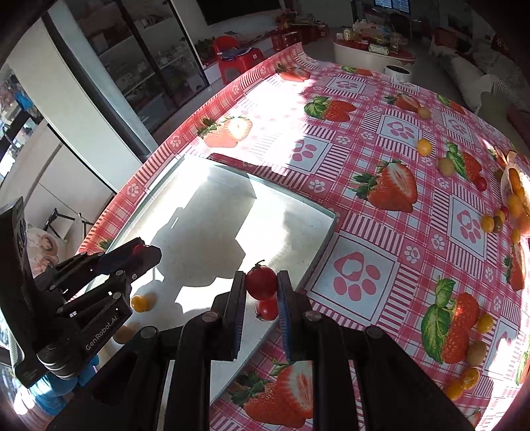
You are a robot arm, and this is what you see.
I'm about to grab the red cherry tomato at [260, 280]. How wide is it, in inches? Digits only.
0.8
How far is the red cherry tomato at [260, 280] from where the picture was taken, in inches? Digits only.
4.3
